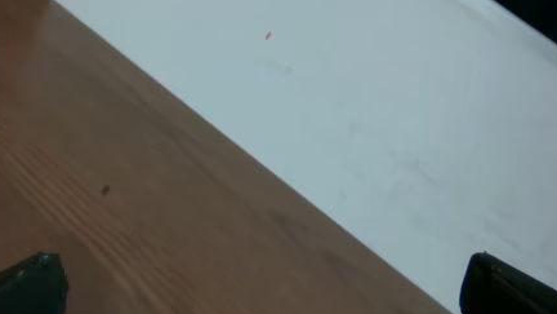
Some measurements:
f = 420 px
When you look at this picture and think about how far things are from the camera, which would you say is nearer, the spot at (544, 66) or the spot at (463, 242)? The spot at (544, 66).
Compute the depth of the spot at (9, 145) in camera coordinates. 37.3 cm.
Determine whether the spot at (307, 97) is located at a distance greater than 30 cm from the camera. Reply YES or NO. YES.
